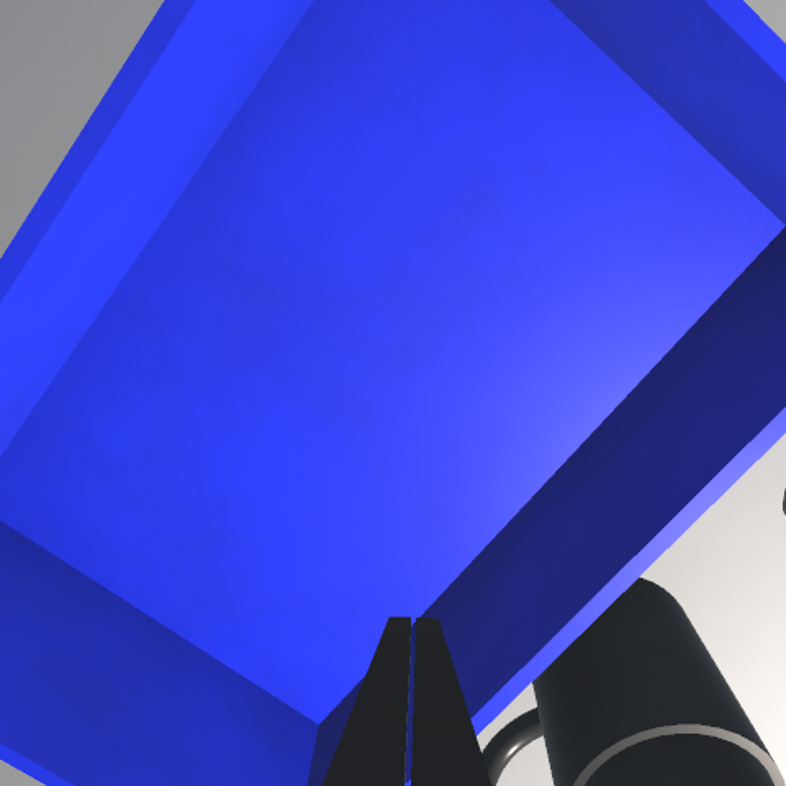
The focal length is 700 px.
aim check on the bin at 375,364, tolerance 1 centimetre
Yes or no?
No
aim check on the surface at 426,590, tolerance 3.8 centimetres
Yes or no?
No
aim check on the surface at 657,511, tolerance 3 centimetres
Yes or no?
No
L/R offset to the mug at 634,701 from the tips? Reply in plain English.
From here, 6.3 centimetres to the right.
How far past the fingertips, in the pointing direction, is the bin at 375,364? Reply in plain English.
I'd say 13.2 centimetres.
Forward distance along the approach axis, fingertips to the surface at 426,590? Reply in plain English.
Something like 13.3 centimetres.
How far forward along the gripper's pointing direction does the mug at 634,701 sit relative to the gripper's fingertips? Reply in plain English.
6.9 centimetres or so.
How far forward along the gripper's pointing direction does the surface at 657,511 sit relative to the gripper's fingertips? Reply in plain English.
6.5 centimetres ahead.
